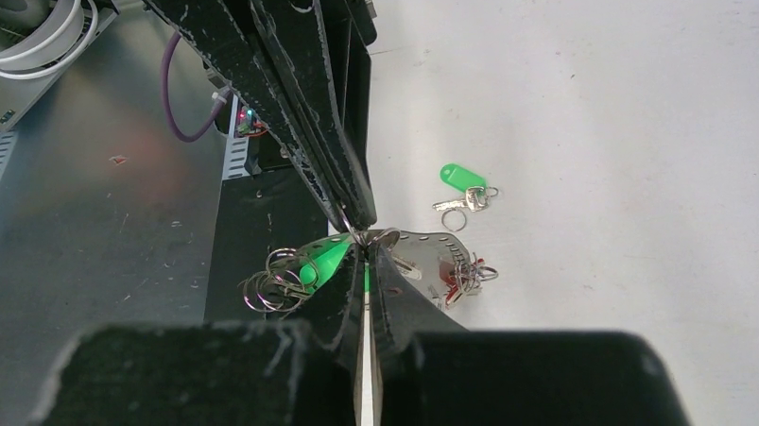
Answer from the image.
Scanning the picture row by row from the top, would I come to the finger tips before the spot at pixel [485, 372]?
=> yes
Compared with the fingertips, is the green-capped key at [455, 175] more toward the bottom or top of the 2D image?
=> top
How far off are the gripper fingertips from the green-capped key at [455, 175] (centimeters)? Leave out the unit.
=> 27.6
